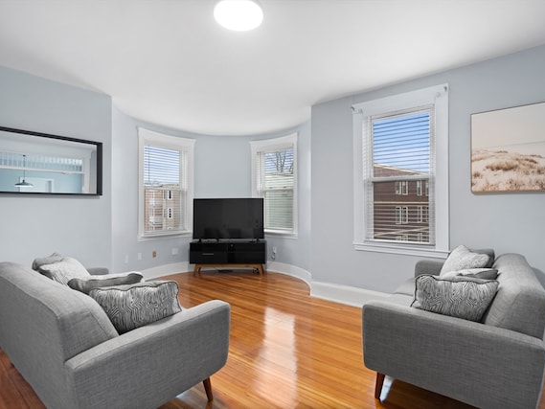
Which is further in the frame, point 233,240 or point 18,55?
point 233,240

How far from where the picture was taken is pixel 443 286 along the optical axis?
5.64 feet

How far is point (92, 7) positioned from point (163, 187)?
346 centimetres

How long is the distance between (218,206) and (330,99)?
105 inches

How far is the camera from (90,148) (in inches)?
137

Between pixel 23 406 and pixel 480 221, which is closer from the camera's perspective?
pixel 23 406

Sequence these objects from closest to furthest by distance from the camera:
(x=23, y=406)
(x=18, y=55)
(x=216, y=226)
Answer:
1. (x=23, y=406)
2. (x=18, y=55)
3. (x=216, y=226)

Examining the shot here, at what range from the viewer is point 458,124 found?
3.01 meters

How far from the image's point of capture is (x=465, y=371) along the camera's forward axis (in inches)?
60.0

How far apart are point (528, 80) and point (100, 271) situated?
4091mm

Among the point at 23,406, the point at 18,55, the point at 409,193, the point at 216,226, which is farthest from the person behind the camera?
the point at 216,226

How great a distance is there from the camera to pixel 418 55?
2709 mm

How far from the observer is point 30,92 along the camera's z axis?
9.99ft

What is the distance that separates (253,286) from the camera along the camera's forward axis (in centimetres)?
453

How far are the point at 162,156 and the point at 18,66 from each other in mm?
2504

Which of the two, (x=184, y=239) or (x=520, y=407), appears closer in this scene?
(x=520, y=407)

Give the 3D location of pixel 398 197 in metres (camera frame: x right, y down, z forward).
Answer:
(1.41, -0.07, 3.42)

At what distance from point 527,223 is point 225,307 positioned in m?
2.66

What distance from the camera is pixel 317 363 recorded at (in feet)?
7.66

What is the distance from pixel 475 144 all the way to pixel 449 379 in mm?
2203

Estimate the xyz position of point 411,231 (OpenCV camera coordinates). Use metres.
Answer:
(1.51, 0.29, 3.33)

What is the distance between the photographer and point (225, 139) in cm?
595

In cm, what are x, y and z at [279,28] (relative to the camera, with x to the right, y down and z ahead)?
(5, -129, 225)
